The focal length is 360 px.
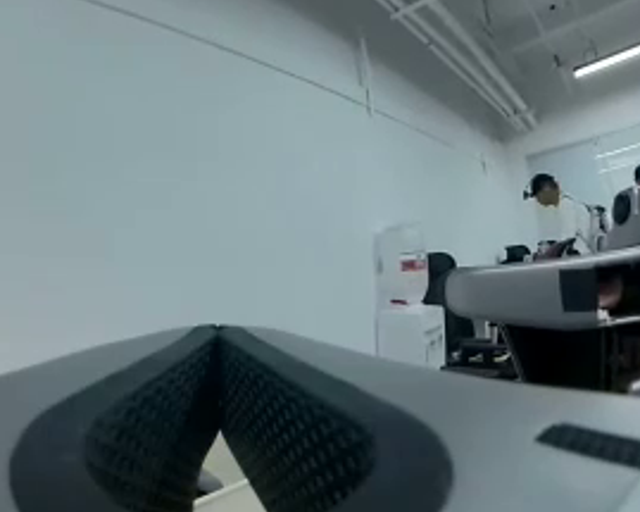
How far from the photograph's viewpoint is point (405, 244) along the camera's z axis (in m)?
2.25

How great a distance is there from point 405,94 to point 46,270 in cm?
299.1

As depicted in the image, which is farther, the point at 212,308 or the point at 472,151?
the point at 472,151

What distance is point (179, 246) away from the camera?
4.404 feet

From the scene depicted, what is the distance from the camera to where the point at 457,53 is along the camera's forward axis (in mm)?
2888

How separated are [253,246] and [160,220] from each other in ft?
1.55

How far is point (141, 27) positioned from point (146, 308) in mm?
1168

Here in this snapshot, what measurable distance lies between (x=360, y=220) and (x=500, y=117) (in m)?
4.55

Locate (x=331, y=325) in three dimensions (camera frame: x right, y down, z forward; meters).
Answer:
(0.068, 0.373, 2.045)

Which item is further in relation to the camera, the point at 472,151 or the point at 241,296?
the point at 472,151

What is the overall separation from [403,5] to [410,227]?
1520 millimetres

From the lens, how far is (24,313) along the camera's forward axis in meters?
0.92

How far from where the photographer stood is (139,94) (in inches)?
46.31

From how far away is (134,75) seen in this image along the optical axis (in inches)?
45.50

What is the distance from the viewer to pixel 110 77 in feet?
3.54

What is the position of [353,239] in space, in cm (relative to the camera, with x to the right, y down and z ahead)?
(19.9, -9.6, 221.8)

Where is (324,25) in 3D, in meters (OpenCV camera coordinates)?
(0.107, -1.573, 2.185)

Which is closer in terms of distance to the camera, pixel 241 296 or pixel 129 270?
pixel 129 270

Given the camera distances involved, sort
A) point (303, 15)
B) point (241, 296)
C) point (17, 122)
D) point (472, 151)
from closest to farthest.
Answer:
point (17, 122) → point (241, 296) → point (303, 15) → point (472, 151)

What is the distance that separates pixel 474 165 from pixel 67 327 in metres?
4.33

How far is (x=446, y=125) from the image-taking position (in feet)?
11.93

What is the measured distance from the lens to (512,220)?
5.42 metres

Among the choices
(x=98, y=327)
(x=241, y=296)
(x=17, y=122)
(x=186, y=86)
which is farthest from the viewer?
(x=241, y=296)
